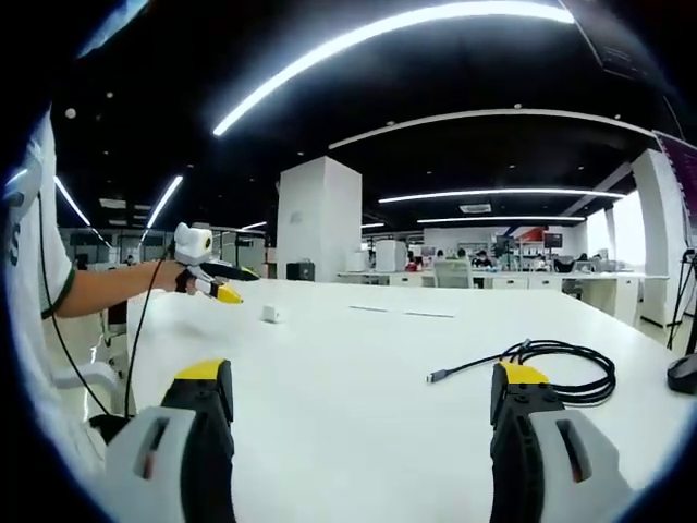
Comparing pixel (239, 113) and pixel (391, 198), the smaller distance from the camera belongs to pixel (239, 113).
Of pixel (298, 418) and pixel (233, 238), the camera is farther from pixel (233, 238).
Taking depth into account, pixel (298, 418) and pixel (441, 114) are 3.12 metres apart.
